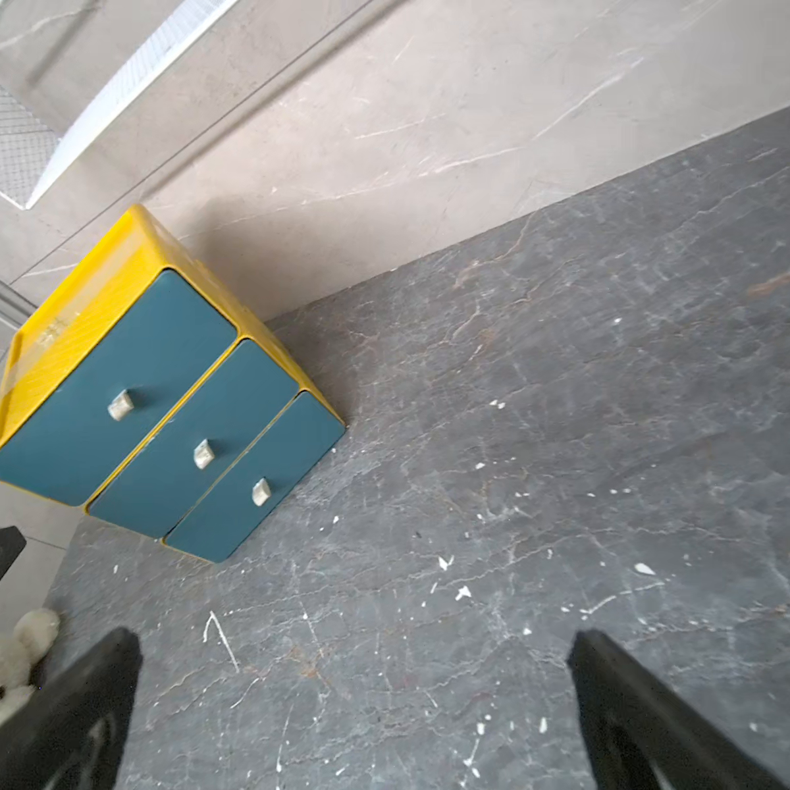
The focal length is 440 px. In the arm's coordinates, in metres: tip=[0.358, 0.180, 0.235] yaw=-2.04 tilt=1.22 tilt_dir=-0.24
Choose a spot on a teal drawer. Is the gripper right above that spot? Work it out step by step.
Teal drawer: at (247, 390)
Where the gripper would land: (575, 735)
Offset right in the picture ~ -0.172 m
Offset up in the picture ~ 0.211 m
Picture right, in the arm's axes = (cos(yaw), sin(yaw)) = (cos(-2.04), sin(-2.04)) = (-0.452, -0.892)
Picture up, in the arm's axes = (-sin(yaw), cos(yaw)) = (0.892, -0.452)
Move = offset right * picture right + offset up * picture up = -0.172 * (-0.452, -0.892) + 0.211 * (0.892, -0.452) = (0.266, 0.058) m
Goal = tip + move = (0.358, 0.180) + (0.266, 0.058) = (0.624, 0.238) m
Length of the move = sqrt(0.266**2 + 0.058**2) = 0.272 m
Lined up (within 0.02 m)? 0.272 >= 0.02, so no
